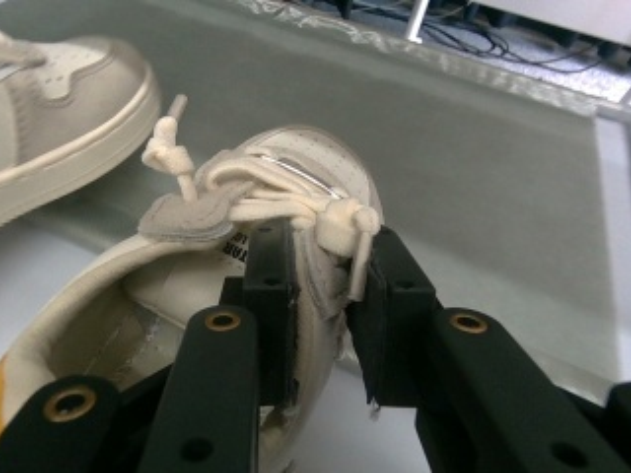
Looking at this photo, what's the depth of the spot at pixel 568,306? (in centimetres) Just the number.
20.4
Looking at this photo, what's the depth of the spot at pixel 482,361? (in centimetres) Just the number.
6.3
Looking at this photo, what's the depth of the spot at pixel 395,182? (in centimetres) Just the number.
23.8
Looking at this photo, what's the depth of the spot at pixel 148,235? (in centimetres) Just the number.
10.6
